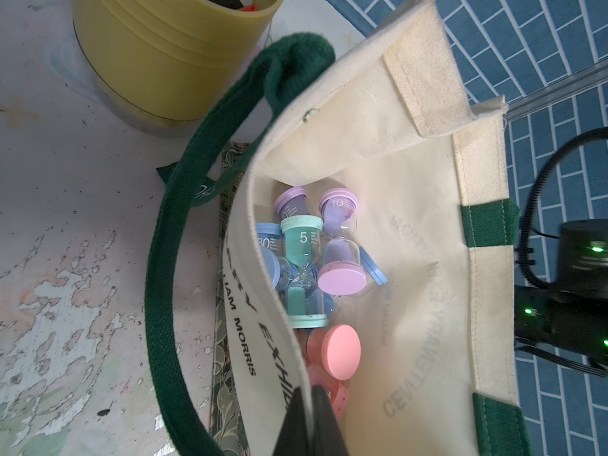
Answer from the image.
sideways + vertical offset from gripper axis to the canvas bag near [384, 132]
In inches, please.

Right: 1.9 inches, then up: 2.7 inches.

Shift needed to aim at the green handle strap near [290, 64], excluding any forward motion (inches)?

Left: 0.3 inches, then up: 3.9 inches.

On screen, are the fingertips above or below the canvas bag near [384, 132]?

Below.

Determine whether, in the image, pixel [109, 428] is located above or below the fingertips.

Below.

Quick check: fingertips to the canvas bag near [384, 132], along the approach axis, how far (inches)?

4.8 inches.

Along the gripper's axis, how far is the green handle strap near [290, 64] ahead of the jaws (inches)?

1.8 inches.

